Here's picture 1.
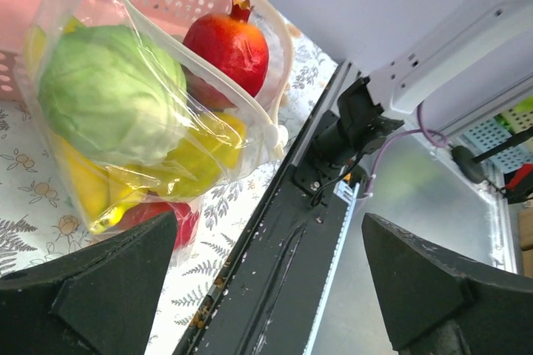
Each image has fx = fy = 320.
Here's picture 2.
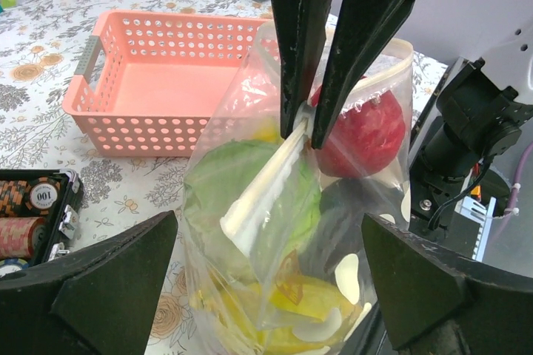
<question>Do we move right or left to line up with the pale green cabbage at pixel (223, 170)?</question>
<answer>left</answer>
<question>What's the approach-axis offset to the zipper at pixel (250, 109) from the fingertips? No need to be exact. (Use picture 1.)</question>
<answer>11 cm</answer>
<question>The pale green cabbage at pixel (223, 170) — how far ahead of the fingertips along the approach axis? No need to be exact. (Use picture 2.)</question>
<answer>4 cm</answer>
